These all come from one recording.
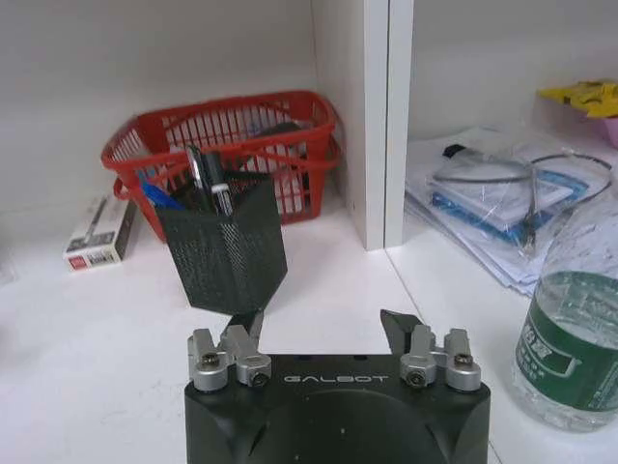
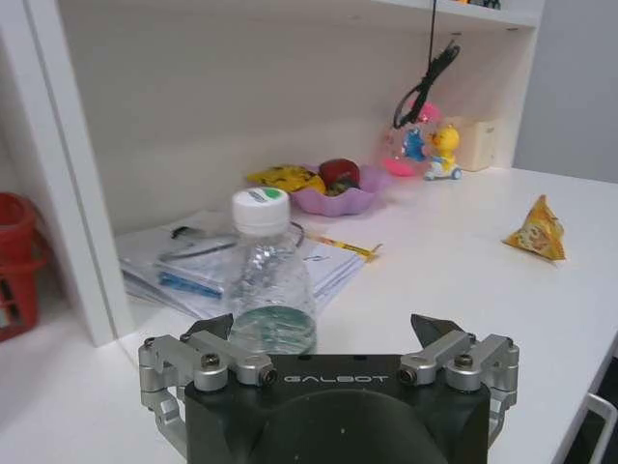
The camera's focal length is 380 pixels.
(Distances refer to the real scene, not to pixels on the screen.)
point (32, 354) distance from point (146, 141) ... 13.5 inches
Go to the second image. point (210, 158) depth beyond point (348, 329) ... 11.2 inches
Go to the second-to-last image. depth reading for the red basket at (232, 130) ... 20.8 inches
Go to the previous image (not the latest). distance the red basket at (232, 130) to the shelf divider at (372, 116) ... 10.5 inches
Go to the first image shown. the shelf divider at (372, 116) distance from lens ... 12.5 inches
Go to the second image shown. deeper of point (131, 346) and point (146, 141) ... point (146, 141)
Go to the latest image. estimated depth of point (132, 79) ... 21.2 inches
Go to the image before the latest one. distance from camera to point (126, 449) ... 9.8 inches
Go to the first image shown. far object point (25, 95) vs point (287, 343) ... point (25, 95)
